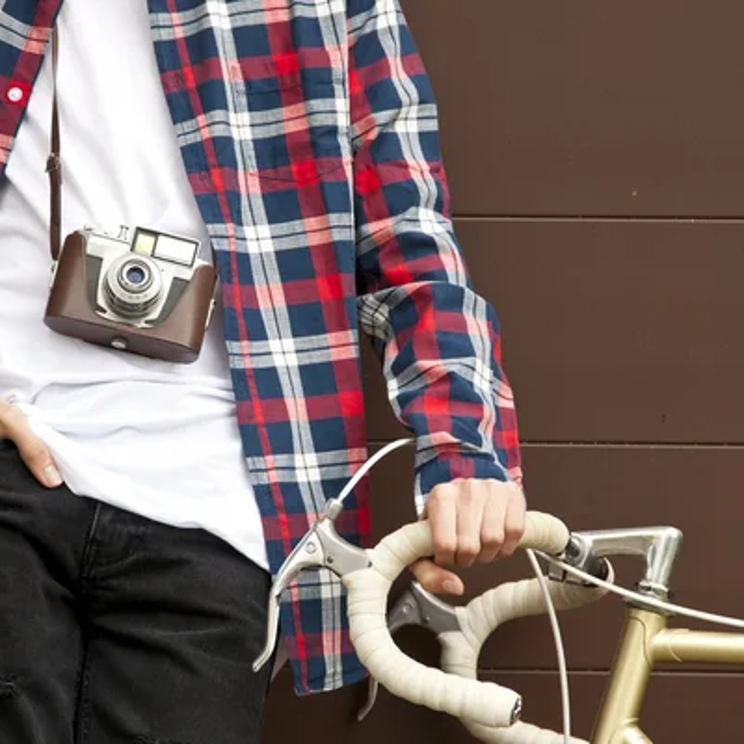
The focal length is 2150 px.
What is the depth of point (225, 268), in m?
1.789
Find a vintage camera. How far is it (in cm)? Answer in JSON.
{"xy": [132, 291], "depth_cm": 170.6}
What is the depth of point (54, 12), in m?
1.806
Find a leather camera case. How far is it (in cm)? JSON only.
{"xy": [118, 333], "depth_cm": 171.5}
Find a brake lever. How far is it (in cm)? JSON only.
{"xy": [311, 558], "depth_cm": 158.7}
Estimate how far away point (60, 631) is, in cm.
165.3
